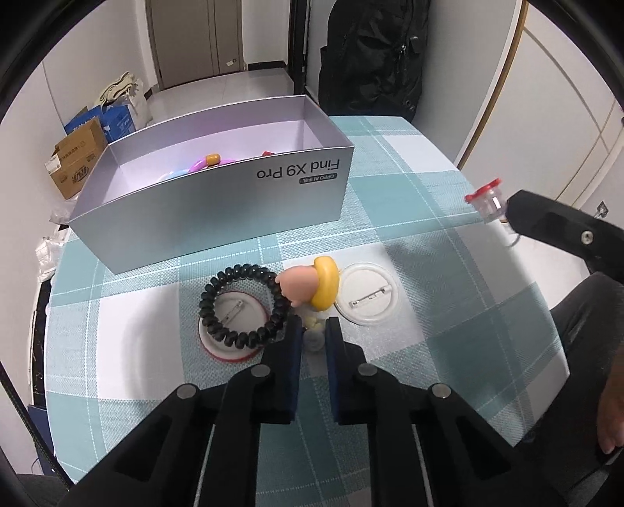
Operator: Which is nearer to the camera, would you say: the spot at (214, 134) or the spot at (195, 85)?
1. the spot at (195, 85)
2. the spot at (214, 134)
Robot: 2
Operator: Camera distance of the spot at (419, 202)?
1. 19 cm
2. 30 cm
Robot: 1
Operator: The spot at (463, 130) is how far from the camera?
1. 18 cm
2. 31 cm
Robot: 2
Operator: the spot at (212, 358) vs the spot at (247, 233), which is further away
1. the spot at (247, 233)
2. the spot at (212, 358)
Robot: 1
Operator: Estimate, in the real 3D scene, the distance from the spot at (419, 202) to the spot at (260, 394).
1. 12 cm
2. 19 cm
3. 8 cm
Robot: 2
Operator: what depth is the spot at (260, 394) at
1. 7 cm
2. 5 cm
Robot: 1
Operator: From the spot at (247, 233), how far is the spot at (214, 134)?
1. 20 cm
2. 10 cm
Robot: 2
